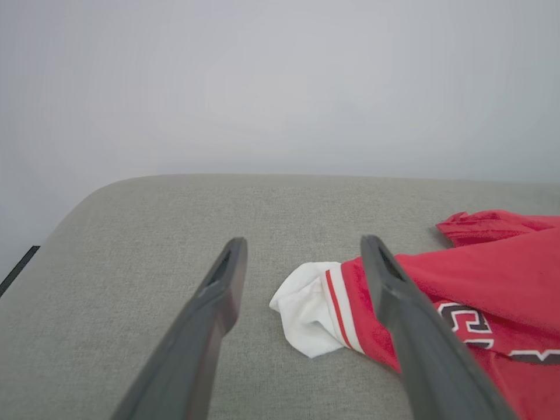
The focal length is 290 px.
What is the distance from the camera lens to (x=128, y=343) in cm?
24.6

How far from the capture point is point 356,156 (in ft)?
1.857

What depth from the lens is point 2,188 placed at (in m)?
0.607

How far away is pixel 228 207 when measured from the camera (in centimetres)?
37.5

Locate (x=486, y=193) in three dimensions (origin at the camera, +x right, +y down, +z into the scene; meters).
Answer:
(0.295, -0.024, 0.380)

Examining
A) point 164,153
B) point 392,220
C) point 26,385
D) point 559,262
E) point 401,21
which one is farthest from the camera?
point 164,153

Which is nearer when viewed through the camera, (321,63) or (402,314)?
(402,314)

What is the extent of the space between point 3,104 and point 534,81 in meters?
0.946

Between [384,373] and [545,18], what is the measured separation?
2.019ft

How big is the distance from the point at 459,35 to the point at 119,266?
23.41 inches

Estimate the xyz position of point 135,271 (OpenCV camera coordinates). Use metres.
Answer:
(-0.147, 0.063, 0.306)

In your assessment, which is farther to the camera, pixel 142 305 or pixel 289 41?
pixel 289 41

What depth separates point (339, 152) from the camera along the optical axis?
0.562 metres

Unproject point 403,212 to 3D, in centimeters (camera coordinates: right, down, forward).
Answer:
(15.5, 0.3, 34.9)

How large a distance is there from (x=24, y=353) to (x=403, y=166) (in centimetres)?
62.0

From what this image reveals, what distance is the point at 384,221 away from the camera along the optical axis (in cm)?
33.8

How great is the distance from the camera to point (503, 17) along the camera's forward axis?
0.415m

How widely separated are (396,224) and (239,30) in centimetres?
36.7

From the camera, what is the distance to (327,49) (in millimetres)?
448

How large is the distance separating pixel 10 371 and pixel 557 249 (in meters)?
0.438

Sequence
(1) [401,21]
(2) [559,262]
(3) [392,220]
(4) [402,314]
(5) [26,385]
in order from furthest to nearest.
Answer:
(1) [401,21]
(3) [392,220]
(5) [26,385]
(2) [559,262]
(4) [402,314]

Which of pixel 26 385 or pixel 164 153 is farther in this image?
pixel 164 153

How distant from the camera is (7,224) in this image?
66.3 cm
